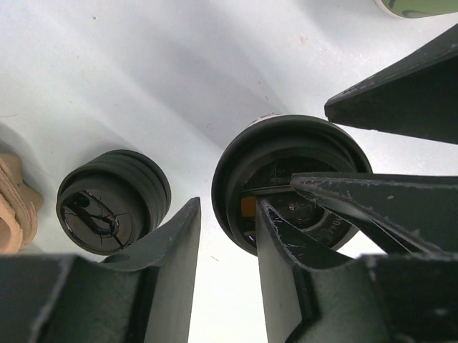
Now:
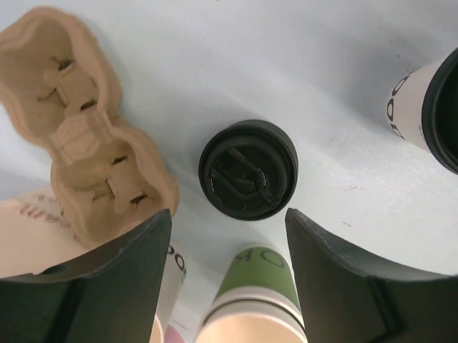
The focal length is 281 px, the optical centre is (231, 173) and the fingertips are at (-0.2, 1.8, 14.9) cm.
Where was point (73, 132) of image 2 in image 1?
out of view
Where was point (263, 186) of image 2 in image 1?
[116, 230]
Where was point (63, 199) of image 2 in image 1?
out of view
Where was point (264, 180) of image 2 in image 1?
[117, 223]
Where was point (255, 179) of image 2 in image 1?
[109, 221]
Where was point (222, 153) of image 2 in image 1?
[74, 193]
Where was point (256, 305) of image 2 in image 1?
out of view
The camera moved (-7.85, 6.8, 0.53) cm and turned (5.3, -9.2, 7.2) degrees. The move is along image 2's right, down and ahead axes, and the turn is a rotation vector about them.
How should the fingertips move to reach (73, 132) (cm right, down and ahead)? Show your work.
Match in image 1: out of view, so can't triangulate
Depth by eye: about 24.1 cm
Right of the camera: about -13.7 cm
Down from the camera: about -3.6 cm
Offset = (right, down, depth) - fingertips = (-13.7, -3.6, 24.1) - (-0.2, 1.8, 14.9) = (-13.5, -5.4, 9.2) cm
Between the fingers? no
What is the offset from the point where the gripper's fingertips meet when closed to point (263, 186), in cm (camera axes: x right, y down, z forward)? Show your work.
Match in image 1: (116, 230)
Lens distortion: small
Without the rotation = (116, 230) rotated by (-5.3, 9.2, -7.2) degrees = (173, 265)
Parallax in x = 173 - 263 = -90 px
Pixels from centre = 173 - 231 = -58 px
Depth = (focal length * move right - pixels from centre * move ahead) / parallax = (281 * (-7.85) - (-58) * 0.53) / (-90) = (-2205.85 - (-30.74)) / (-90) = -2175.11 / (-90) = 24.2 cm
Right of the camera = (x - centre x) * depth / focal length = (263 - 231) * 24.2 / 281 = 2.8 cm
Down from the camera = (y - centre y) * depth / focal length = (186 - 173) * 24.2 / 281 = 1.1 cm
Offset = (right, down, depth) - fingertips = (2.8, 1.1, 24.2) - (-0.2, 1.8, 14.9) = (3.0, -0.7, 9.3) cm
Between the fingers? no
